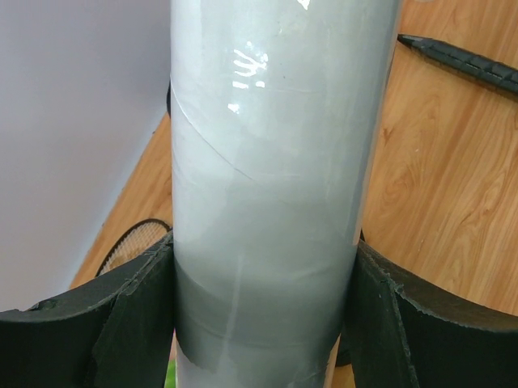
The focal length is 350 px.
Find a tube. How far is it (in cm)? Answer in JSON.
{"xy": [281, 62], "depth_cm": 7.8}
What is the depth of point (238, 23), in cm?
7.7
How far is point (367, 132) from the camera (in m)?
0.091
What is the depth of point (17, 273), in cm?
64.9
